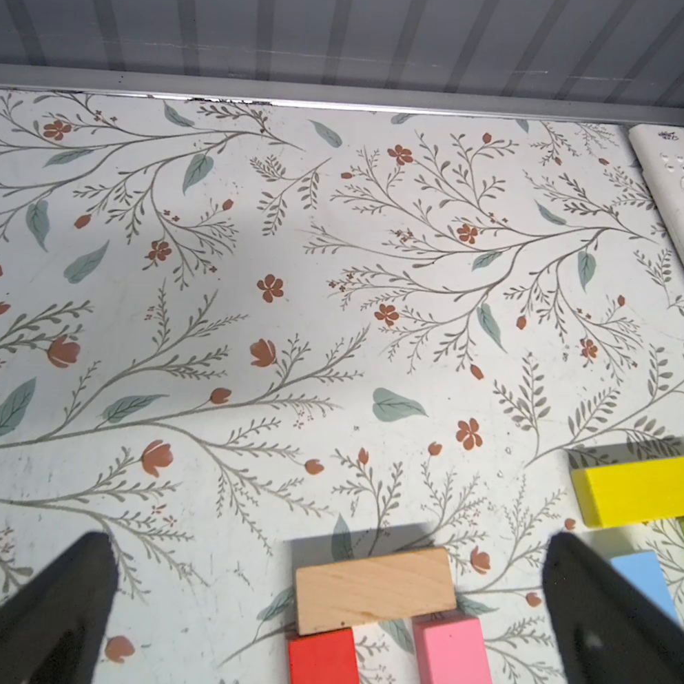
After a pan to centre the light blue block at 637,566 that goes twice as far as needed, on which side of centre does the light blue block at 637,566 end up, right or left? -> Left
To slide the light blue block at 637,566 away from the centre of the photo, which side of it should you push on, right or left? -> Left
